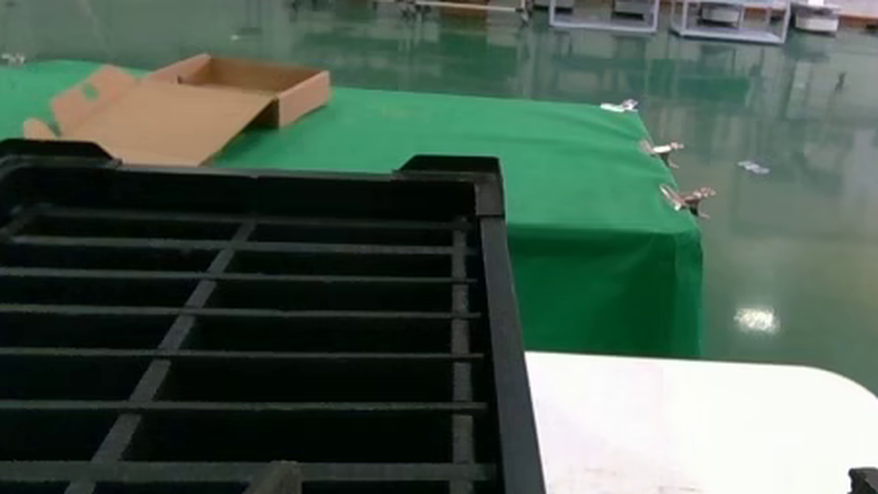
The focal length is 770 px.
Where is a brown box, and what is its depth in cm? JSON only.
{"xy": [295, 88], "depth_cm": 121.5}
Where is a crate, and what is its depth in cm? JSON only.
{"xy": [125, 336], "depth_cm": 38.4}
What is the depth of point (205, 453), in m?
0.318
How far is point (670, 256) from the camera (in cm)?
92.4
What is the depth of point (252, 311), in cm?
39.6
